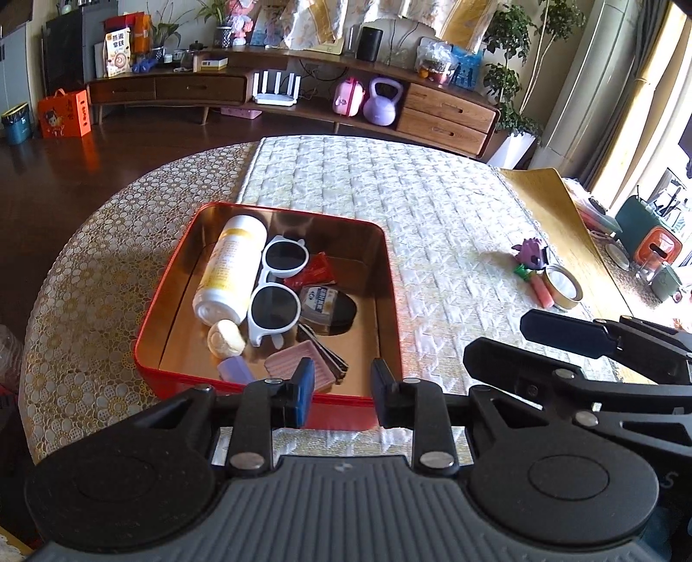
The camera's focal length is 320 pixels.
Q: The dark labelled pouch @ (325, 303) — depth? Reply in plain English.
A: The range from the camera to the dark labelled pouch @ (325, 303) is 28.1 centimetres.
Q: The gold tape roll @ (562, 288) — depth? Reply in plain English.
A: The range from the camera to the gold tape roll @ (562, 288) is 38.4 centimetres.
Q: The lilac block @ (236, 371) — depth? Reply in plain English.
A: The range from the camera to the lilac block @ (236, 371) is 21.9 centimetres.
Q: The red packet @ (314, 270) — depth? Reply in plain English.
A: The range from the camera to the red packet @ (314, 270) is 29.8 centimetres.
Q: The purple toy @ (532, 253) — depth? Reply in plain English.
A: The range from the camera to the purple toy @ (532, 253) is 39.3 centimetres.
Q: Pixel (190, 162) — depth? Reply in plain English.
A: The range from the camera to pixel (190, 162) is 45.0 centimetres.
